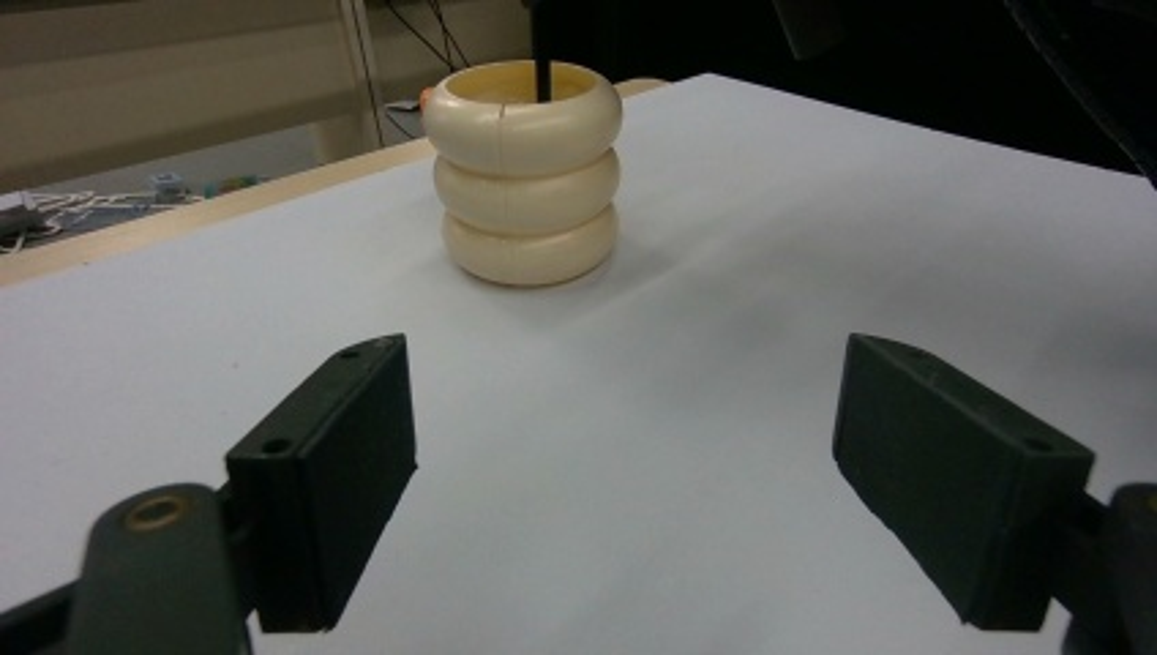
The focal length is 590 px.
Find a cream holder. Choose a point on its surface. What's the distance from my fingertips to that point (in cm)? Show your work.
Where the fingertips would meet: at (632, 361), depth ≈ 11.2 cm
Cream holder: at (528, 159), depth ≈ 27.4 cm
Ahead = object depth - fingertip depth = 27.4 - 11.2 = 16.2 cm
Right of the fingertips ≈ -3.3 cm
Down from the fingertips ≈ -8.4 cm
Total distance = √(ahead² + right² + down²) = √(16.2² + (-3.3)² + (-8.4)²) = 18.5 cm
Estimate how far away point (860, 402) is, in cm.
10.0
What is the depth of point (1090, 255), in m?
0.353
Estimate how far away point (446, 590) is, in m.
0.190
